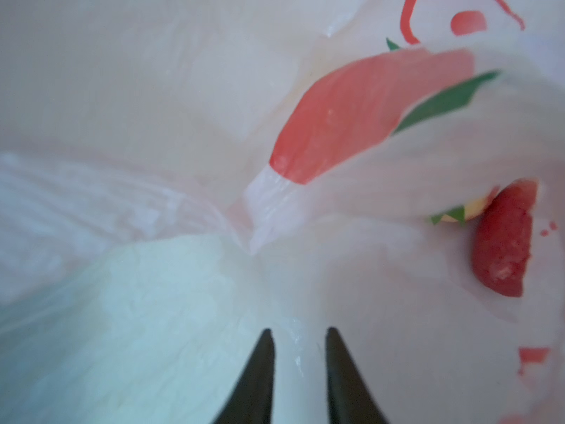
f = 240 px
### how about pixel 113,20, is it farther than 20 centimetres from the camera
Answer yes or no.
Yes

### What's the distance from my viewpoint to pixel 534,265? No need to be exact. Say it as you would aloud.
Fifteen centimetres

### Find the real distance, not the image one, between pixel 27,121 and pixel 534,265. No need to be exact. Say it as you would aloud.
Forty-six centimetres

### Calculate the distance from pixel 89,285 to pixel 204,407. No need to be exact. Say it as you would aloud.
Twelve centimetres

